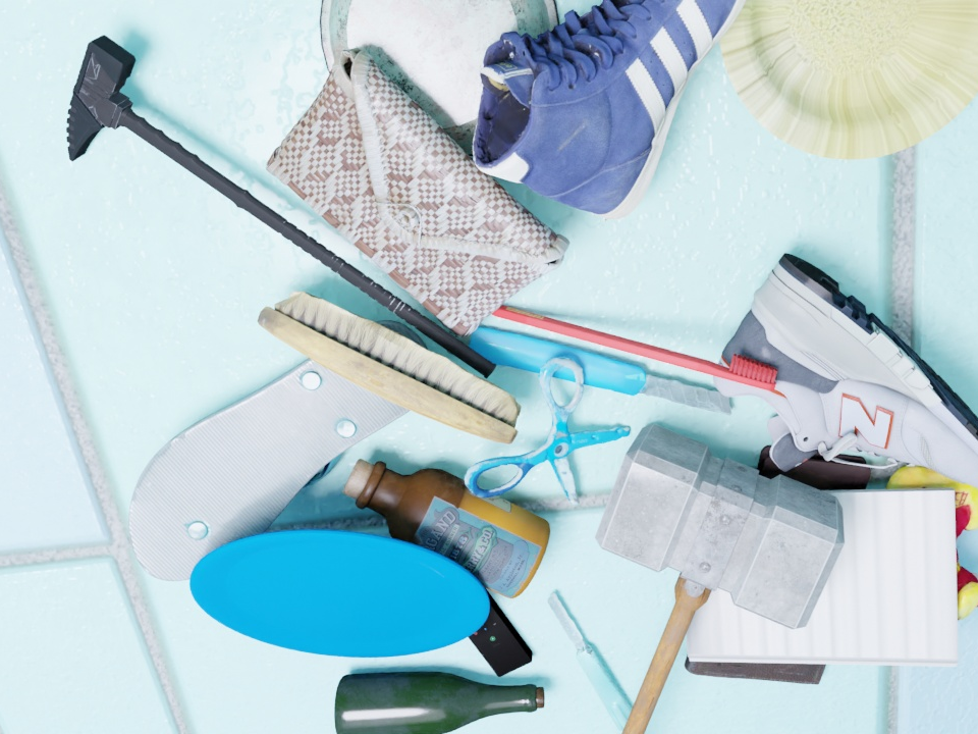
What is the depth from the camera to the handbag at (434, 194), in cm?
61.6
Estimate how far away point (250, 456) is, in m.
0.682
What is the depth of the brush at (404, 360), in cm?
65.5
